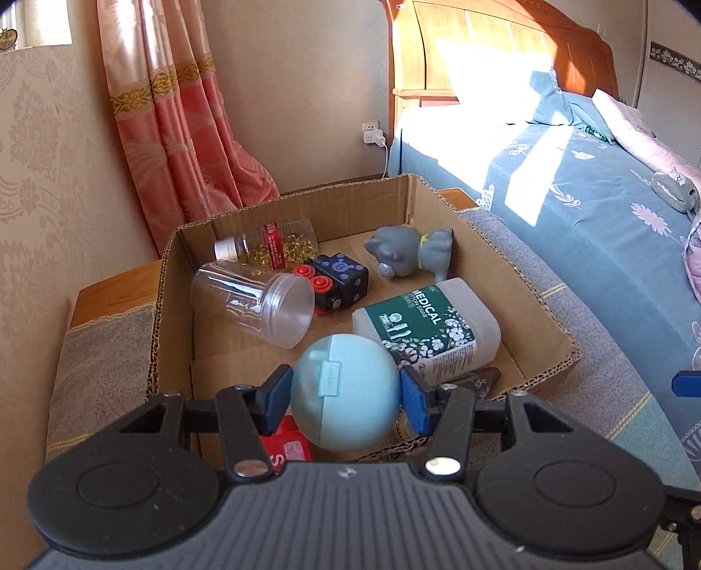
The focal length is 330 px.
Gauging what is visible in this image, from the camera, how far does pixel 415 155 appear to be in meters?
1.123

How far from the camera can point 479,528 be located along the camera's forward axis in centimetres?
4.1

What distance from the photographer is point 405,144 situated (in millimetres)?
1172

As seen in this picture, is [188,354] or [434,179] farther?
[434,179]

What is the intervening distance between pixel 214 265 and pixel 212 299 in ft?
0.090

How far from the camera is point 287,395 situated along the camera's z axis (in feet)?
0.425

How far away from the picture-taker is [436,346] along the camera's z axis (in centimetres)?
19.3

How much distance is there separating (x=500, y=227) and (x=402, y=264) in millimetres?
189

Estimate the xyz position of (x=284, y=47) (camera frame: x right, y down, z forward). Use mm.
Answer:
(-237, -945, 972)

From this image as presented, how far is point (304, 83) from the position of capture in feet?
3.630

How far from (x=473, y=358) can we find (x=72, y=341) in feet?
1.303

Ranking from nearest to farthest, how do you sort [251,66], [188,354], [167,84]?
1. [188,354]
2. [167,84]
3. [251,66]

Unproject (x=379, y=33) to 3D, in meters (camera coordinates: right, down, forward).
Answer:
(0.136, -1.078, 1.029)

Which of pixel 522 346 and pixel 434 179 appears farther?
pixel 434 179

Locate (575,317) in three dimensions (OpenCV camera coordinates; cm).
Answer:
(23.1, 2.3, 27.0)

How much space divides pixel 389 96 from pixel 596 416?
1.303 meters

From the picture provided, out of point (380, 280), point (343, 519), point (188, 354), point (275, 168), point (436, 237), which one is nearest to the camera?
point (343, 519)

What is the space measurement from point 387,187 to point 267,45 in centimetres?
108.8

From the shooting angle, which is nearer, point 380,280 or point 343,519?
point 343,519

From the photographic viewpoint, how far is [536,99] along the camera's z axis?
107.3 centimetres

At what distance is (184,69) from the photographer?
0.606 meters

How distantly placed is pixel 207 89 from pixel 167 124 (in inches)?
10.95

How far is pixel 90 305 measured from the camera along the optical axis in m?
0.312
